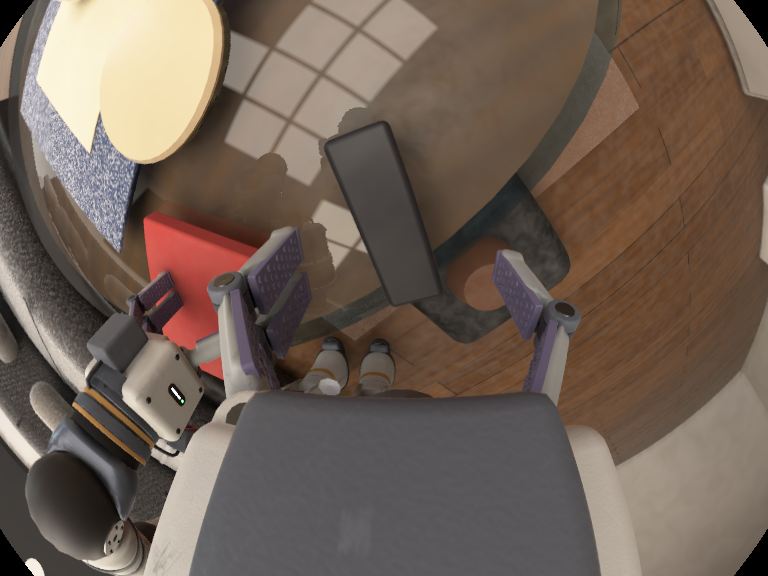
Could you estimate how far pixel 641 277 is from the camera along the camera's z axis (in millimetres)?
700

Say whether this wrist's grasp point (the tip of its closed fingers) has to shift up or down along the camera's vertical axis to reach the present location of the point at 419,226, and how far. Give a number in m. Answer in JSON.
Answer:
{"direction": "up", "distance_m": 0.038}

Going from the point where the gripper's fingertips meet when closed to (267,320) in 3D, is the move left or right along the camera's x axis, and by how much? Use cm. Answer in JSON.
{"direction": "left", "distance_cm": 5.8}

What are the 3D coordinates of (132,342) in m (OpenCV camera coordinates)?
(-0.158, 0.034, 0.117)

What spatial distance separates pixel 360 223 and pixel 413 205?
0.041 m

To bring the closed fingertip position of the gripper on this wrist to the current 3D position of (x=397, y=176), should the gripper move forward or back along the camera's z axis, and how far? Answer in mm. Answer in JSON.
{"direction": "forward", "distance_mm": 45}

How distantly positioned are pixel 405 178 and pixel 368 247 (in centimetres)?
6.1

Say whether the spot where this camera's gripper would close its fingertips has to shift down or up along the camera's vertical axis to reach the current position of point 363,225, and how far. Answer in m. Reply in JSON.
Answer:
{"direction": "up", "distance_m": 0.039}

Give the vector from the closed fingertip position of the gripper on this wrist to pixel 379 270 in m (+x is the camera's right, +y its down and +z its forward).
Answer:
(-0.011, -0.006, 0.088)

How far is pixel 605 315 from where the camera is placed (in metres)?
0.806

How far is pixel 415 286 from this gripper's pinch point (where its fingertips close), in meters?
0.096

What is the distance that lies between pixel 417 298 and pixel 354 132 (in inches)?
5.59

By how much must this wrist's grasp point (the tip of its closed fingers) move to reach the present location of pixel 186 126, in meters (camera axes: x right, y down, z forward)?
(-0.170, -0.125, 0.023)

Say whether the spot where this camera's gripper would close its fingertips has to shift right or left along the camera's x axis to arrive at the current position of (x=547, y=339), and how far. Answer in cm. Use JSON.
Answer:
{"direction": "right", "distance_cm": 4.6}

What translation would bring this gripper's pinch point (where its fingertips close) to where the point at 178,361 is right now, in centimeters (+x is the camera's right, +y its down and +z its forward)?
(-13.8, 5.4, 0.3)

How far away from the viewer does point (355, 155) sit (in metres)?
0.171

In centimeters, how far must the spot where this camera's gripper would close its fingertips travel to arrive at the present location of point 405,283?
9.4

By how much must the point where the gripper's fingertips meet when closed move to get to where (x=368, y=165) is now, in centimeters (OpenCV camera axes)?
(-1.8, -7.6, 4.2)

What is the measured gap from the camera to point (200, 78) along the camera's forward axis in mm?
133

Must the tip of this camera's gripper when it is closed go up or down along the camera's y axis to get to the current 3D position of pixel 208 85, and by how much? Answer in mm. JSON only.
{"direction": "up", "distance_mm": 149}
